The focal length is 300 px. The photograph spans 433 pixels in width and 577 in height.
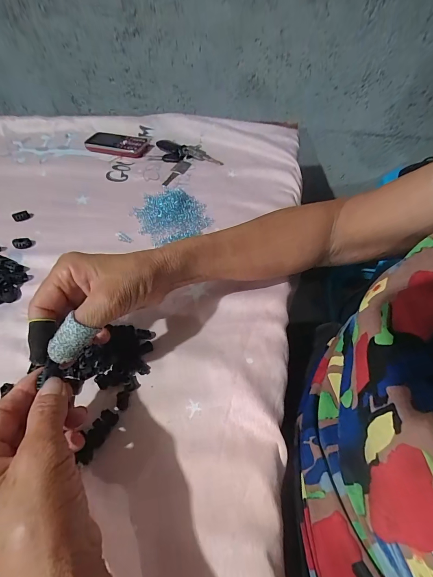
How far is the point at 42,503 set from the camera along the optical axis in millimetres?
152

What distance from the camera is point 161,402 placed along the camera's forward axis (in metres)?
0.267

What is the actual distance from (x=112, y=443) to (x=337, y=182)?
0.780 metres

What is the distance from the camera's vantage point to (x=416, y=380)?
17.4 cm

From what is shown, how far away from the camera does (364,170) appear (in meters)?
0.721

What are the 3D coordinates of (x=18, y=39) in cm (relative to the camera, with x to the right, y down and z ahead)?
(-48.6, -61.1, 72.7)

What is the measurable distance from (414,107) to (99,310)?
28.69 inches

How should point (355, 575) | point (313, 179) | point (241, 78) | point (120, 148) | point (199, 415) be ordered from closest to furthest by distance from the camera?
point (355, 575) → point (199, 415) → point (120, 148) → point (241, 78) → point (313, 179)

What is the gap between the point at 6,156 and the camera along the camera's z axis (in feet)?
1.888

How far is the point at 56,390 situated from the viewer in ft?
0.703

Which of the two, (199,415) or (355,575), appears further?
(199,415)

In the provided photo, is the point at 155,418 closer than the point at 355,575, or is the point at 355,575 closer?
the point at 355,575

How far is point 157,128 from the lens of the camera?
0.607 m

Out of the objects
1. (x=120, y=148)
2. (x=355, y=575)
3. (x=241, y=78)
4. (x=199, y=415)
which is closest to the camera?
(x=355, y=575)

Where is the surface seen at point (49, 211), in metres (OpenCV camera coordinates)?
(-0.254, -0.117, 0.451)

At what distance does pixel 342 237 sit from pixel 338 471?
22.5 cm

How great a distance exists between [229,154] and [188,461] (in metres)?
0.480

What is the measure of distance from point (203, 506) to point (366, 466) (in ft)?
0.386

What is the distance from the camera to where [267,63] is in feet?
2.125

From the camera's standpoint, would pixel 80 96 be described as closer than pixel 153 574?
No

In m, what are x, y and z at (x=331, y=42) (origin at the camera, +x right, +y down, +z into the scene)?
(0.227, -0.484, 0.582)

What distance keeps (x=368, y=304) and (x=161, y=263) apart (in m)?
0.176

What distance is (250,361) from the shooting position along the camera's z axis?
11.13 inches
